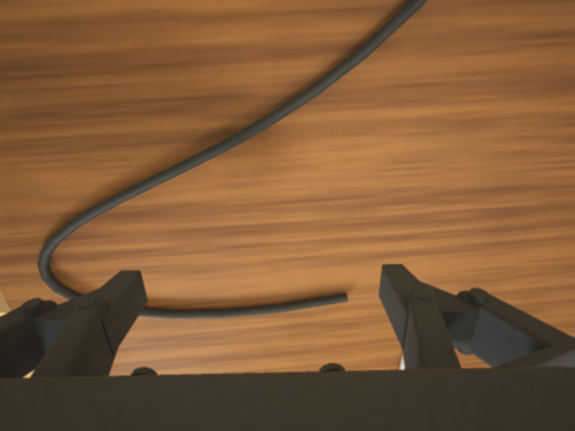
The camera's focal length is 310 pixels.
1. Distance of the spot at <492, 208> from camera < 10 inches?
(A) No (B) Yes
(B)
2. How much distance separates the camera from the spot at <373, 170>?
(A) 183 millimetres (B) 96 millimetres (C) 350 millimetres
(A)
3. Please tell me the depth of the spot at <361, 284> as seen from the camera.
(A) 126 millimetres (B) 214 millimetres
(B)
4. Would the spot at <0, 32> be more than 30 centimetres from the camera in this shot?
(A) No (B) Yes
(A)
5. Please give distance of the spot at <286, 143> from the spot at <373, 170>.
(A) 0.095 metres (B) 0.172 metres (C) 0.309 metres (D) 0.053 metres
(D)
